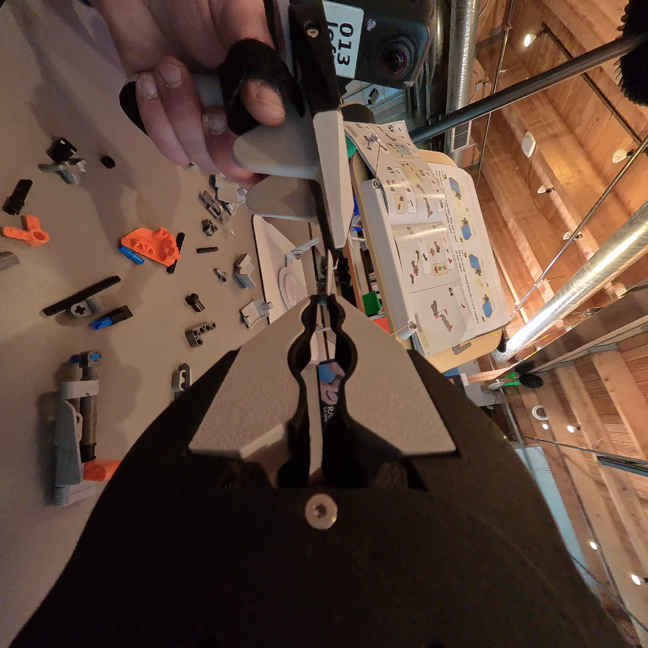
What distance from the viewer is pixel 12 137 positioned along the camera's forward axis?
0.145m

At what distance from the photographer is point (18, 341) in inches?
5.04

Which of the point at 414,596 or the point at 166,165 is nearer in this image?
the point at 414,596

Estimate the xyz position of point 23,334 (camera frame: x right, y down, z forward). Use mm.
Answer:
(-144, 5, 130)

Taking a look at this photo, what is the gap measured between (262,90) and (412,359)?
0.476ft

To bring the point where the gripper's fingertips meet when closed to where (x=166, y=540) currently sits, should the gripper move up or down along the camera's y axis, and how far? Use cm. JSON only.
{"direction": "down", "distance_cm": 5.1}

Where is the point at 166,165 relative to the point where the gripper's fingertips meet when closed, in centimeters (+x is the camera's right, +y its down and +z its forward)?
(-14.7, -13.3, 10.1)

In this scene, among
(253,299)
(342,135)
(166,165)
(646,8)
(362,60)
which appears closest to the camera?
(342,135)

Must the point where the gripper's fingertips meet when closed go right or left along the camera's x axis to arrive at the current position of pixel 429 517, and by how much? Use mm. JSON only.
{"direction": "right", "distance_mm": 19}

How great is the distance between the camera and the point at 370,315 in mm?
2083

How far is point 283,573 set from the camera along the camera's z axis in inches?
1.67

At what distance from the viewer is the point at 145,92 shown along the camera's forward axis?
0.155m

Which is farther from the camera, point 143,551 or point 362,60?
point 362,60

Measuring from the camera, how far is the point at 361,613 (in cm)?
3.9

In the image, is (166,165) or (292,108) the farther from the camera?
(166,165)

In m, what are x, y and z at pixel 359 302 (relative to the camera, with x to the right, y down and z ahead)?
(0.254, -0.154, 1.959)

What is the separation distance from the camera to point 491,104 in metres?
0.933

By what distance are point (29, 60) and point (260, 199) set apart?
0.506 ft

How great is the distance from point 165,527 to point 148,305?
188 millimetres

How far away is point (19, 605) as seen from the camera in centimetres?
10.9

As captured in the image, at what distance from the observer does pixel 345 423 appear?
73mm

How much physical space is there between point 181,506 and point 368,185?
1.246 ft

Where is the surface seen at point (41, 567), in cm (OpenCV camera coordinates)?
(-12.2, 10.5, 11.7)

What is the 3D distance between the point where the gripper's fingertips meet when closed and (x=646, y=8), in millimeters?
1537

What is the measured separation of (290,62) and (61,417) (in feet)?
0.716

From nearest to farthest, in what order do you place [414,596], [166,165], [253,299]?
[414,596]
[166,165]
[253,299]

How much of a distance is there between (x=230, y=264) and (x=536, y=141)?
193.39 inches
